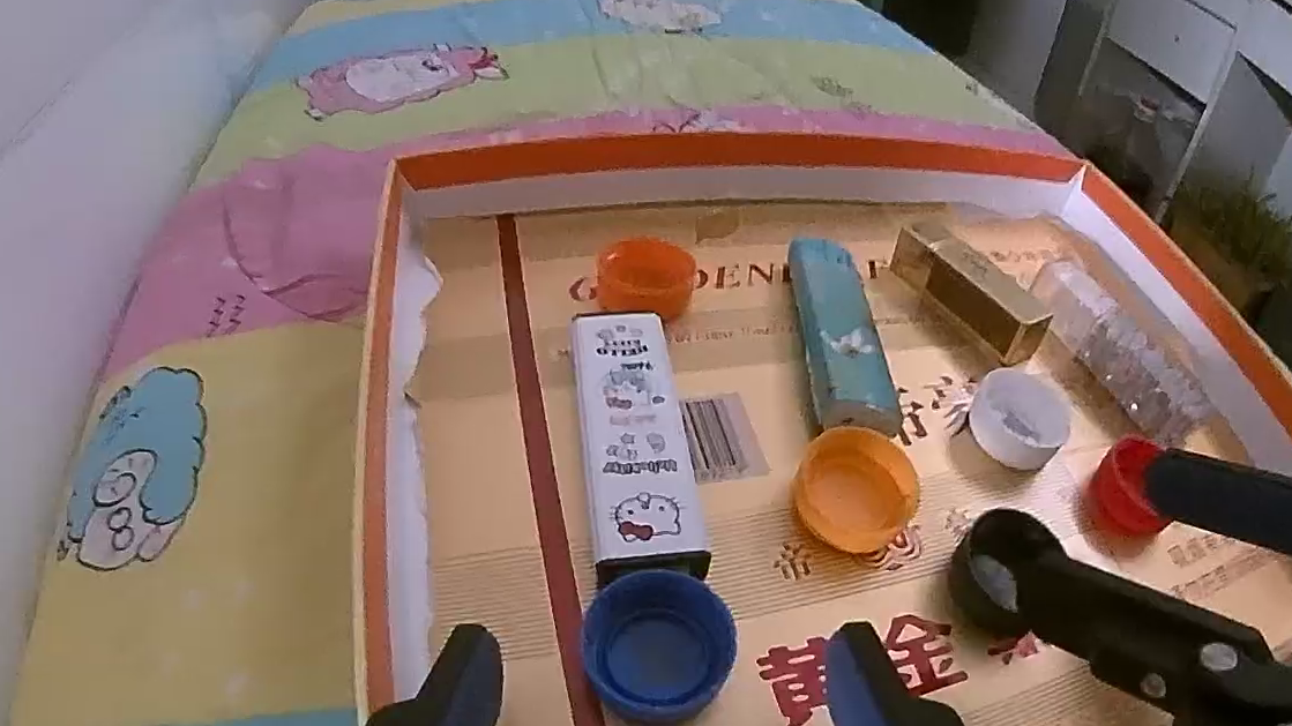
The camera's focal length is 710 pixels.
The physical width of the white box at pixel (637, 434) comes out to 1.0 inches.
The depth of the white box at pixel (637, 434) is 6.5 inches.
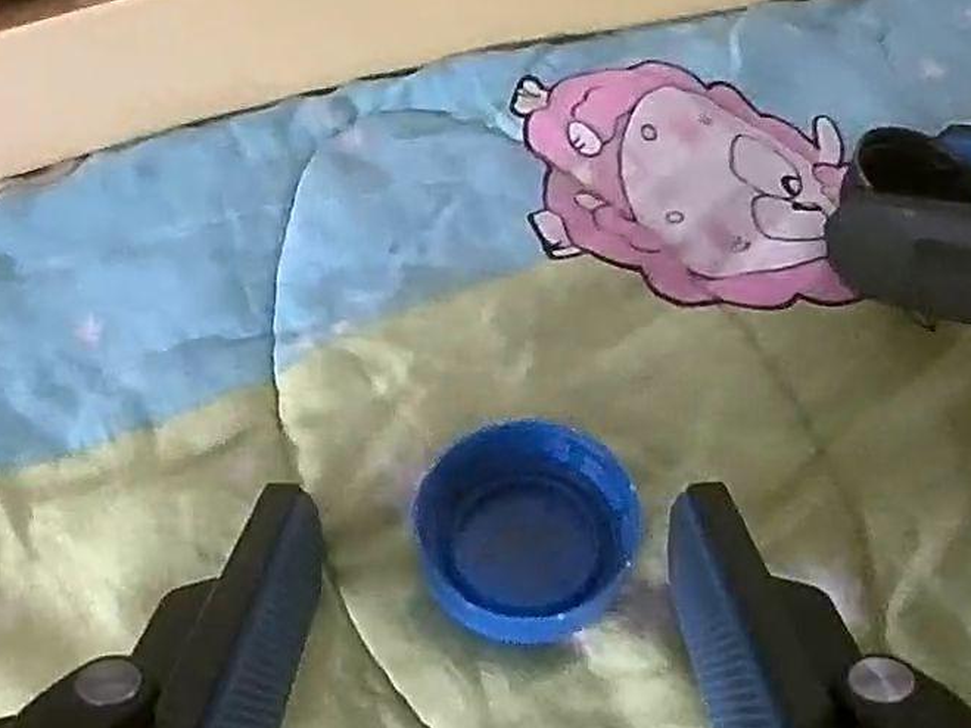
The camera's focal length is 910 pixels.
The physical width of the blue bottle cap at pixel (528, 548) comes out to 1.2 inches.
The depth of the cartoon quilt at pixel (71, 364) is 5.5 inches.
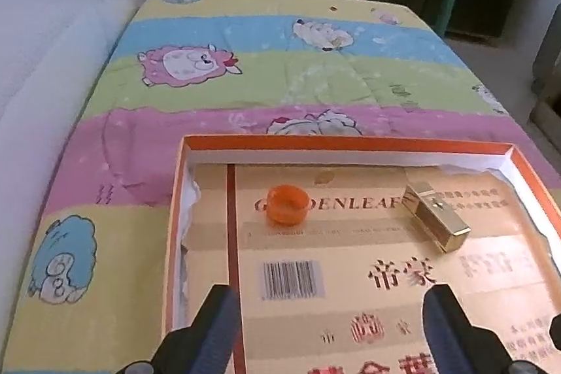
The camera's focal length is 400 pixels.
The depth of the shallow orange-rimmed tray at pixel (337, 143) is 12.6 inches.
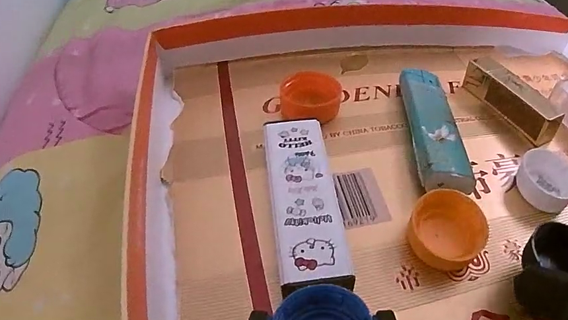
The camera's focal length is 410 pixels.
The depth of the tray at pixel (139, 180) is 5.3 inches.
